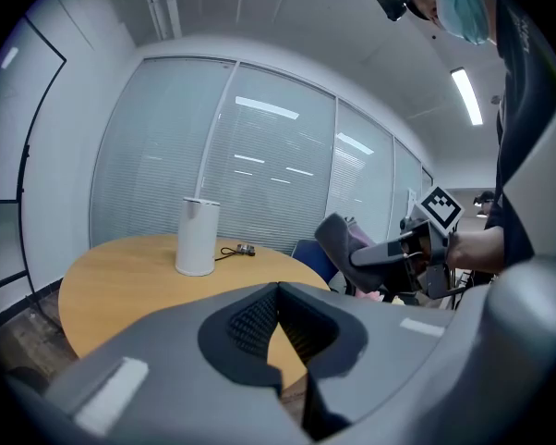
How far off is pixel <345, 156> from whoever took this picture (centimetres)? The depth is 124.4 centimetres.
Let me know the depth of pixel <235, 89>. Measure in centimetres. The camera is 88.9 centimetres from pixel <235, 89>.
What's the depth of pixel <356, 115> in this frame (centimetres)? Close to 123.2 centimetres.
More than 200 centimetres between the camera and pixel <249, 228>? No
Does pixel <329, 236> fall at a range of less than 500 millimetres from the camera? Yes
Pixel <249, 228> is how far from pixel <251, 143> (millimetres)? ~671 millimetres
